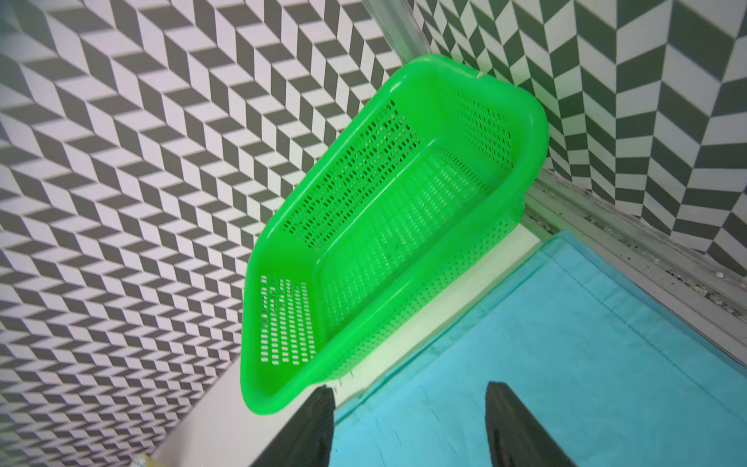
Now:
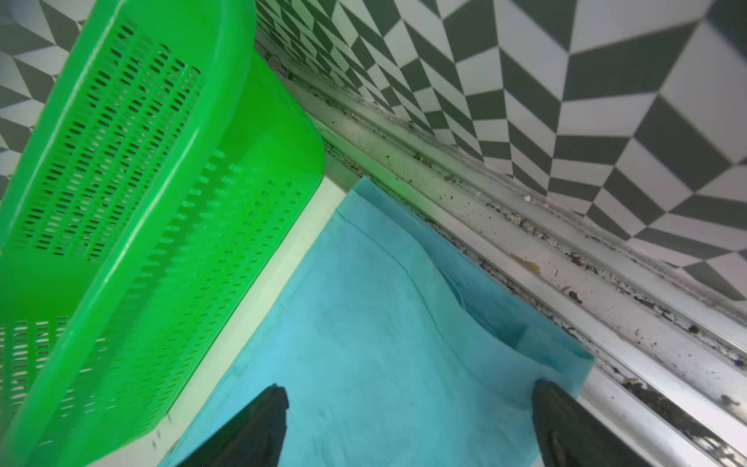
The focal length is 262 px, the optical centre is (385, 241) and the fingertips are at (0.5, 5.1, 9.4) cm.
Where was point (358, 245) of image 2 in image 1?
[558, 279]
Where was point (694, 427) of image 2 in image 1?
out of view
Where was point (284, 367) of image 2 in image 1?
[475, 359]
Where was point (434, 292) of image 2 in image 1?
[655, 331]
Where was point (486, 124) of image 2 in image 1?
[698, 209]
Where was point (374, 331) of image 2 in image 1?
[569, 349]
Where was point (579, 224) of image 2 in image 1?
out of view
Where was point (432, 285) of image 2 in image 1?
[651, 326]
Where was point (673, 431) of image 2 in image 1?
out of view
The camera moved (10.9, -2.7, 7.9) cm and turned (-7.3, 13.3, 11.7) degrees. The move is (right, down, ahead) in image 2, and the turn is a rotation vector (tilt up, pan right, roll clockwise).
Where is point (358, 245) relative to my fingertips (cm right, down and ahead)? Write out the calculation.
Same point in image 1: (558, 279)
Lens distortion: small
Corrected for the turn = (558, 279) rotated by (7.3, -13.3, -11.7) degrees = (481, 217)
Disparity in x = 481 - 358 = 123 px
Pixels from centre = 481 - 385 = 96 px
Depth = (focal length * move right - pixels from centre * move ahead) / disparity = (262 * 10.9 - 96 * 7.9) / 123 = (2855.8 - 758.4) / 123 = 2097.4 / 123 = 17.1 cm
Right of the camera = (x - centre x) * depth / focal length = (358 - 385) * 17.1 / 262 = -1.8 cm
Down from the camera = (y - centre y) * depth / focal length = (245 - 241) * 17.1 / 262 = 0.3 cm
From the fingertips = (right, down, depth) - fingertips = (-1.8, 0.3, 17.1) - (0.5, 5.1, 9.4) = (-2.3, -4.8, 7.7) cm
Between the fingers? no
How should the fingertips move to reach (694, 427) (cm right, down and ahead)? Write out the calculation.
Same point in image 1: out of view, so can't triangulate
Depth: about 12.2 cm
Right of the camera: about 14.5 cm
Down from the camera: about 8.2 cm
From the fingertips = (right, down, depth) - fingertips = (14.5, 8.2, 12.2) - (0.5, 5.1, 9.4) = (14.0, 3.1, 2.8) cm
Between the fingers? no
